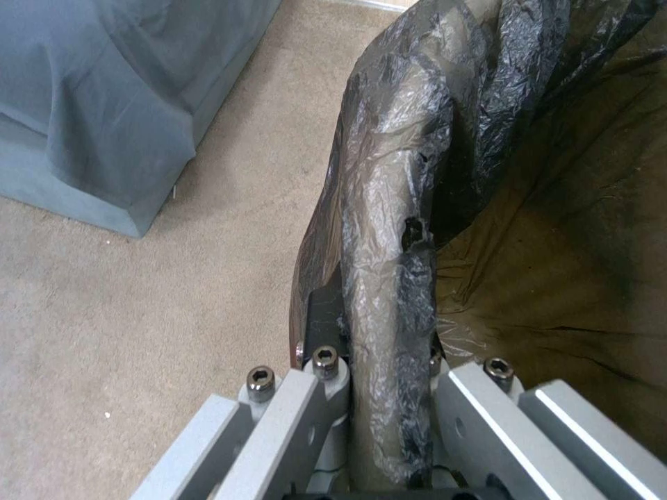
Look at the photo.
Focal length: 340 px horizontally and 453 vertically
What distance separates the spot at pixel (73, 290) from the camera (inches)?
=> approx. 21.2 inches
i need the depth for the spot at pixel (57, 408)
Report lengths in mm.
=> approx. 457 millimetres
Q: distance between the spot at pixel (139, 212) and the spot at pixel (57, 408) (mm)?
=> approx. 234 millimetres
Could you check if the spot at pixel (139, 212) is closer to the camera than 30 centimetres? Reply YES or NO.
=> NO
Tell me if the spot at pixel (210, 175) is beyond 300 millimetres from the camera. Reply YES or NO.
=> YES
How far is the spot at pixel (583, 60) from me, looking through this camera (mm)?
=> approx. 127 millimetres
